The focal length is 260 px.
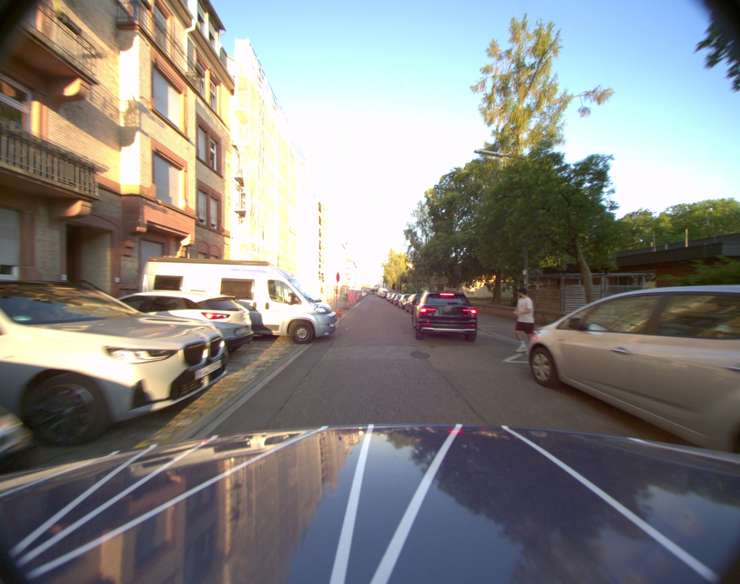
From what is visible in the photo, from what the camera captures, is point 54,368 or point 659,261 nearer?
point 54,368

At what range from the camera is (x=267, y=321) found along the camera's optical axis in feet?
25.5

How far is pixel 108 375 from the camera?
2.60 m

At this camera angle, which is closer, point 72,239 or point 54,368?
point 54,368

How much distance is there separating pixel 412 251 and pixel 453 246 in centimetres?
2112

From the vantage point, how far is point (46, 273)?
282 inches

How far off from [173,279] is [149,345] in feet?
19.0

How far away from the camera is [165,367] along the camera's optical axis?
9.64 ft

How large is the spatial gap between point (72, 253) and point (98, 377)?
33.1ft

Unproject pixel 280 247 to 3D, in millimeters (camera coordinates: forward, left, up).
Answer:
(24596, 8592, 4451)

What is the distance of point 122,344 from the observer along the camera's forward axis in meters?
3.05

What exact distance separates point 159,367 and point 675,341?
17.3 ft

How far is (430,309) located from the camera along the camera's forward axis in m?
7.50

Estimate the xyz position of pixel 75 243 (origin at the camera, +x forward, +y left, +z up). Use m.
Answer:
(8.92, 10.14, 1.77)

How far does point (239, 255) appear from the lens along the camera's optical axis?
56.0ft

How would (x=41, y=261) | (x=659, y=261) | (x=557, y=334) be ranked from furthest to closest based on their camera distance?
(x=659, y=261) → (x=41, y=261) → (x=557, y=334)

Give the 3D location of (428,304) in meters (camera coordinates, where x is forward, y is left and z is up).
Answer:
(9.13, -2.01, -0.35)

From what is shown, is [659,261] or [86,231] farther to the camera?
[659,261]

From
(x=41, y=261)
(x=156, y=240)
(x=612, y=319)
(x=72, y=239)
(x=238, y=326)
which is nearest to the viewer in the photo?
(x=612, y=319)

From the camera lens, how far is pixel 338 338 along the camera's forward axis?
9.50 m

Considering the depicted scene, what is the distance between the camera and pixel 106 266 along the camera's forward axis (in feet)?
29.5

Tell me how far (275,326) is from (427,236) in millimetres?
35385

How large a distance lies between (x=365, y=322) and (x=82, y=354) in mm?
12101
